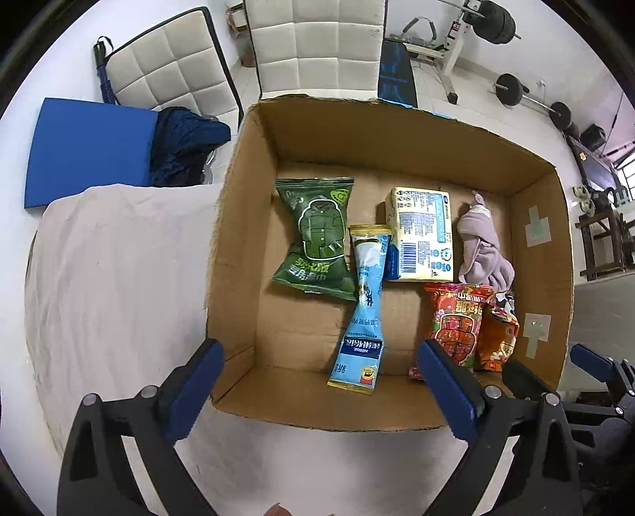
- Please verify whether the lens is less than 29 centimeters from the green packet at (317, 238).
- Yes.
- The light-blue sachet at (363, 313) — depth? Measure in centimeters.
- 21.4 centimeters.
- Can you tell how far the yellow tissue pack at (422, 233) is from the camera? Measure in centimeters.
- 20.9 centimeters.
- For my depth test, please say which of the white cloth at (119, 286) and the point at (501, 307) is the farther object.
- The white cloth at (119, 286).
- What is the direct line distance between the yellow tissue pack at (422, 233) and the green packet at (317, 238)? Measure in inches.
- 3.8 inches.
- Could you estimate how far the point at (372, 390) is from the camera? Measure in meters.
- 0.191 meters.
